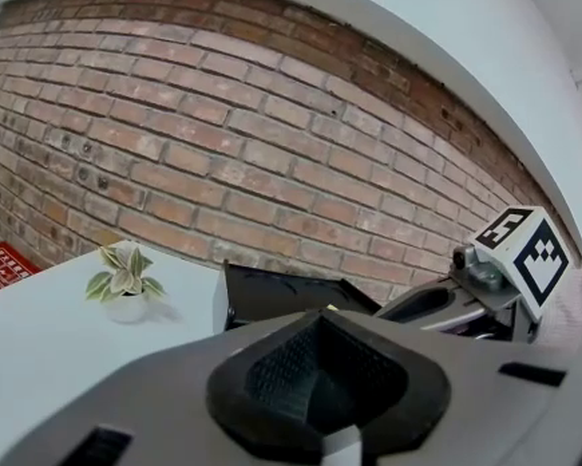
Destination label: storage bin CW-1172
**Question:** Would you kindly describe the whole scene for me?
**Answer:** A white surface in front of a brick wall holds a small leafy plant in a white pot, with a black box-like object nearby. To the right is a device topped by a white cube with black-and-white marker patterns. A dark, cup-shaped gripper part fills the bottom of the view, and something red shows at the left edge.

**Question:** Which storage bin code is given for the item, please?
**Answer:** CW-1172

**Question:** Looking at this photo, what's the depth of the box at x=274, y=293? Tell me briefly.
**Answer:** About 29.0 cm.

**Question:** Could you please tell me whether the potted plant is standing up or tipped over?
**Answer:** The potted plant is standing upright.

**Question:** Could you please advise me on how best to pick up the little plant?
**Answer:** Gently, by its pot, avoiding the leaves.

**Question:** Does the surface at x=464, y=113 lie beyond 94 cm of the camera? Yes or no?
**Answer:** No

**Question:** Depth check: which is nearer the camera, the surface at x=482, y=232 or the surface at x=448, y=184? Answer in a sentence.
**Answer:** I'd say the surface at x=482, y=232.

